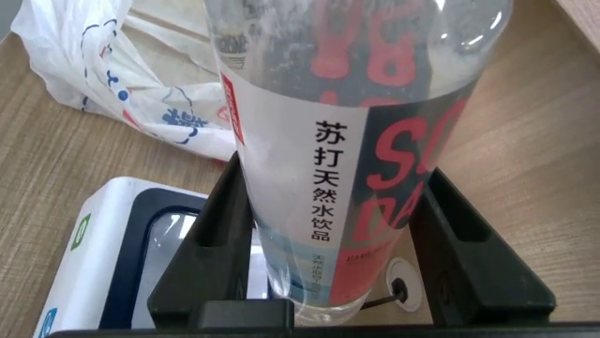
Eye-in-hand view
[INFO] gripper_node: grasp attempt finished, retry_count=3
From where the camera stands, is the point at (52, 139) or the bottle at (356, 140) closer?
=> the bottle at (356, 140)
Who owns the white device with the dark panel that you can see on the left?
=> I can't tell who owns it from this photo.
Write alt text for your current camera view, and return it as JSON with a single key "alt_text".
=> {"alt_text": "A robot gripper with black fingers around a labelled clear plastic bottle, above a wood-grain surface with a white device and a crumpled plastic bag."}
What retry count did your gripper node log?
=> The logged retry count is 3.
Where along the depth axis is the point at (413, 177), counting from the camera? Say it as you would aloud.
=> seven centimetres
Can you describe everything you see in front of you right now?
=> A clear plastic bottle with a white, red and dark label is between my black gripper fingers, above a wood-grain surface. To the left there is a white device with a dark, shiny panel, and behind it a crumpled white plastic bag with blue and red printing. A small round white fitting with a dark cable by it is visible behind the bottle, on the right.
